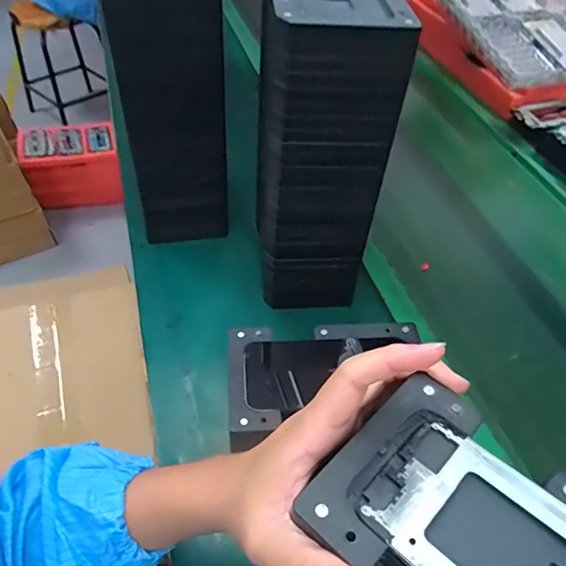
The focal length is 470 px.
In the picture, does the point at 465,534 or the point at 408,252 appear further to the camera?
the point at 408,252

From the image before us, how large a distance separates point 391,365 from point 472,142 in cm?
83.4

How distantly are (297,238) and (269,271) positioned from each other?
6.4cm

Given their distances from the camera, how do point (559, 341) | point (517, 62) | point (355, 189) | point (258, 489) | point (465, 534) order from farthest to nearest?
point (517, 62)
point (559, 341)
point (355, 189)
point (258, 489)
point (465, 534)

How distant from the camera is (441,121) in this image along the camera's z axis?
975 millimetres

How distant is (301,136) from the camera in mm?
431

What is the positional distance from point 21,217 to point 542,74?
156.7cm

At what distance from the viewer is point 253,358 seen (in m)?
0.440

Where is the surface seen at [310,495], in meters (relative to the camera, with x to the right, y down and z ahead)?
(0.013, 0.101, 0.214)

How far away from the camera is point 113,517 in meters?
0.289

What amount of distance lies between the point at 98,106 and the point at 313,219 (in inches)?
92.29

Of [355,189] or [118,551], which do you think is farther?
[355,189]

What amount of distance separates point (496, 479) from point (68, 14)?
2560 millimetres

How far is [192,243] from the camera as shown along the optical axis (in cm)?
67.6

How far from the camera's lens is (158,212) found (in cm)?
64.2

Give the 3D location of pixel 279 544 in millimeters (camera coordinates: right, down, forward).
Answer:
(-2, 124, 211)

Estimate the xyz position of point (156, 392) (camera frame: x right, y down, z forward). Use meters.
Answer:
(-0.180, 0.157, 0.653)

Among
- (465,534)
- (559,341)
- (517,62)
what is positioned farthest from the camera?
(517,62)

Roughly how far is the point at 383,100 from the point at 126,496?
0.372m

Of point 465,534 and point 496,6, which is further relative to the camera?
point 496,6

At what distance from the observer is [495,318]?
625 millimetres

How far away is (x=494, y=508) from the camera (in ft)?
0.724

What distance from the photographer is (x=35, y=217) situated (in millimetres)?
1675
